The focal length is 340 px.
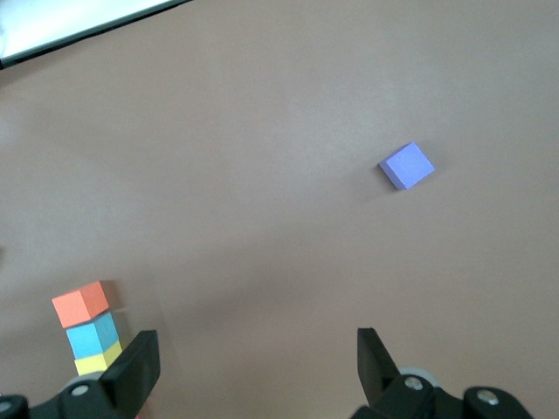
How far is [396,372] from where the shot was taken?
0.115m

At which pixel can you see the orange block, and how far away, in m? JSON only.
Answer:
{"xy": [81, 304], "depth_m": 0.630}

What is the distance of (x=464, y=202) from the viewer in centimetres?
63.5

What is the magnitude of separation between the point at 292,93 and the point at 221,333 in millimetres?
493

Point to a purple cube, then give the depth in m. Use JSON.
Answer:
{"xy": [408, 166], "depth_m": 0.578}

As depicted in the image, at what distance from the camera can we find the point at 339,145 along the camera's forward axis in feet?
2.097

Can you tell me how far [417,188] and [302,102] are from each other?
0.890 feet

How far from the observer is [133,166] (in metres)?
0.665

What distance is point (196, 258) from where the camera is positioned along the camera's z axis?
675 millimetres

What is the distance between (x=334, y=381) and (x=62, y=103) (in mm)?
779

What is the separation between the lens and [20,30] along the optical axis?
635 millimetres

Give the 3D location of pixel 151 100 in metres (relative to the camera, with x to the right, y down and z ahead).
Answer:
(-0.252, -0.213, 0.651)

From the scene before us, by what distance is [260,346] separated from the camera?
68.5cm

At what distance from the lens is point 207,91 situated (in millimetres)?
643

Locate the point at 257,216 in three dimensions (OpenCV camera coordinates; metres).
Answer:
(-0.048, 0.010, 0.661)

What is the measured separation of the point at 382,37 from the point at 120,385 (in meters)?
0.672
